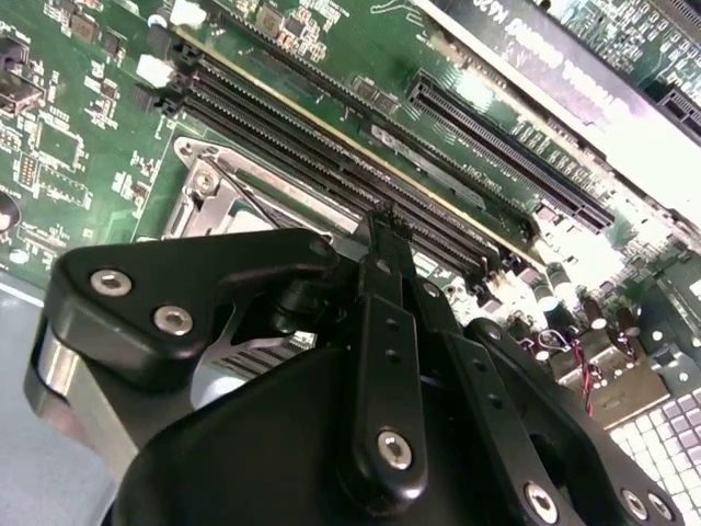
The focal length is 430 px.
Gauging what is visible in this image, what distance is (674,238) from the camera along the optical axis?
17.1cm

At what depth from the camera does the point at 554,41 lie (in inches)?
2.89

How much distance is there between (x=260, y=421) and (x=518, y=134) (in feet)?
0.43

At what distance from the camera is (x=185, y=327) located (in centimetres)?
7.1

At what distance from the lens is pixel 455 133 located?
154mm

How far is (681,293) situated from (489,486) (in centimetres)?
15.2

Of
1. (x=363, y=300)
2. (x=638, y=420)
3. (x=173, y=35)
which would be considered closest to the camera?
(x=363, y=300)

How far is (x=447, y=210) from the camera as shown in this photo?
165mm

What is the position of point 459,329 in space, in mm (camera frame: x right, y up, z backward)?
(29, -18, -113)

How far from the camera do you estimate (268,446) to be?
0.208 feet

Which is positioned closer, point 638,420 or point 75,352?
point 75,352

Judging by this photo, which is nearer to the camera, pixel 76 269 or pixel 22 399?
pixel 76 269

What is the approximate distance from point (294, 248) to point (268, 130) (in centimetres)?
6.9

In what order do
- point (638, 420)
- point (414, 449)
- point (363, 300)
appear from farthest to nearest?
point (638, 420) → point (363, 300) → point (414, 449)

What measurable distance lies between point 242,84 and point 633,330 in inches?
7.37

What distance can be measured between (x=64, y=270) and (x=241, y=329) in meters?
0.04

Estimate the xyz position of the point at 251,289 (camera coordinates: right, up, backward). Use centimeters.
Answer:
(-2.1, -0.6, -9.4)

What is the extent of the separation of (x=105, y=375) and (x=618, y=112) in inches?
3.94

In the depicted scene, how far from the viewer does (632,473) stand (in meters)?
0.08

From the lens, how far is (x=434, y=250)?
178mm

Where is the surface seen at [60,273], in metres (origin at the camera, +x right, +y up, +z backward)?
(-0.046, -0.002, -0.069)

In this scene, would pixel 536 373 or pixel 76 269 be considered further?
pixel 536 373

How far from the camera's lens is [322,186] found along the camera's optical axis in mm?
167
